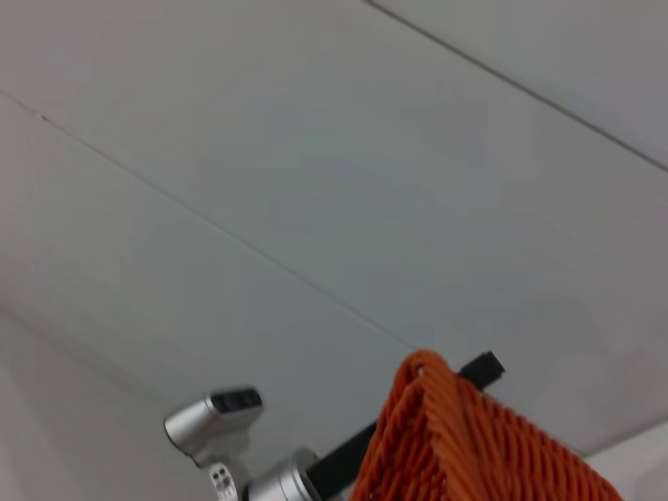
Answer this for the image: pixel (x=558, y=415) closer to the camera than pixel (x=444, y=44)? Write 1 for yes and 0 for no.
0
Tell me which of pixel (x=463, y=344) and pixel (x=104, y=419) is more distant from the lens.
Pixel (x=104, y=419).
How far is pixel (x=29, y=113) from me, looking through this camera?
55.3 cm.
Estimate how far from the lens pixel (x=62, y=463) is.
57.1 cm.
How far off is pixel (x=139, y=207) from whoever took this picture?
57.4 cm.
